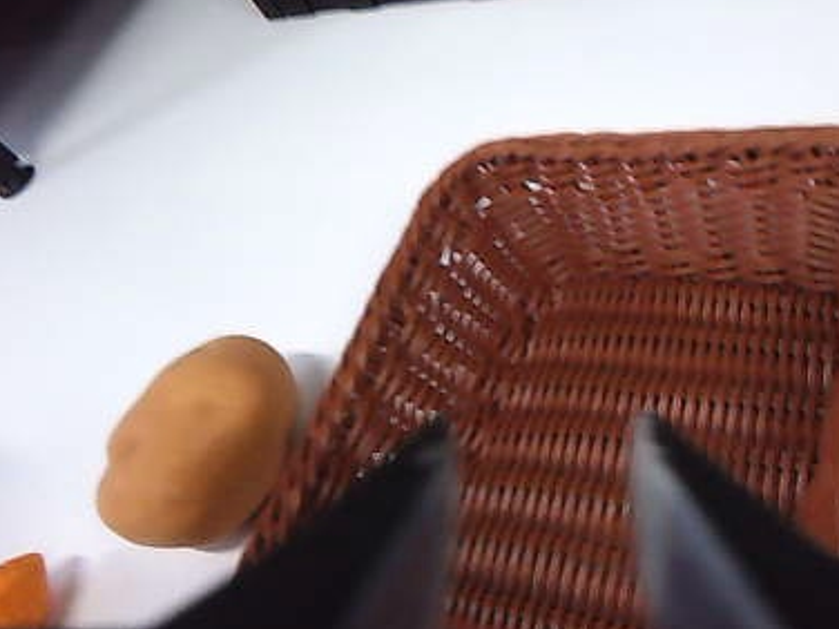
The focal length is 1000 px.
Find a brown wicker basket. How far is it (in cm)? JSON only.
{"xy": [724, 282], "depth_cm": 40.1}
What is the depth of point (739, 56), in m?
0.488
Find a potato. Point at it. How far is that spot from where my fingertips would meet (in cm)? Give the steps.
Where the fingertips would meet: at (554, 488), depth ≈ 12.3 cm
Potato: at (199, 444), depth ≈ 39.0 cm
Ahead = object depth − fingertip depth = 39.0 − 12.3 = 26.7 cm
Right of the fingertips ≈ -13.5 cm
Down from the fingertips ≈ 4.7 cm
Straight-line distance = √(ahead² + right² + down²) = √(26.7² + (-13.5)² + 4.7²) = 30.3 cm
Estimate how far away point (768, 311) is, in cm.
38.5
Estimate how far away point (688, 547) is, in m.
0.098
